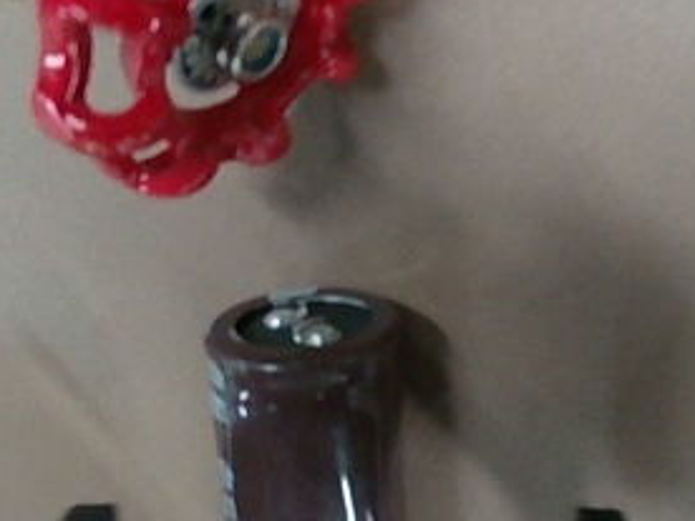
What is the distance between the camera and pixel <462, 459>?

166mm

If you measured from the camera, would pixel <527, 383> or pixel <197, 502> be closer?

Pixel <527, 383>

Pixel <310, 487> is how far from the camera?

148mm

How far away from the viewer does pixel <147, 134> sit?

118mm

